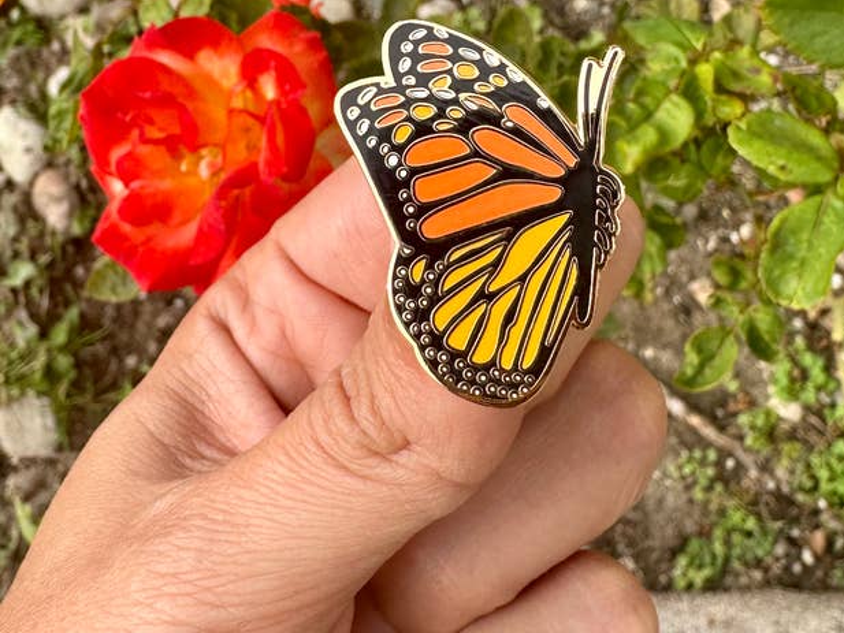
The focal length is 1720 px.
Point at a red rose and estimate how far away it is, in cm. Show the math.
Pixel: (205, 142)
Edge pixels: (118, 260), (296, 19)
Size in the image = √((296 − 118)² + (260 − 19)²) = 300 px
Physical size ≈ 5.0 cm
Depth = focal length × physical size ÷ size in the image = 1720 × 5.0 ÷ 300 = 28.7 cm
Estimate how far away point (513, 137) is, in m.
0.232
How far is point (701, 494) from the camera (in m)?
0.431
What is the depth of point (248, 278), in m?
0.307
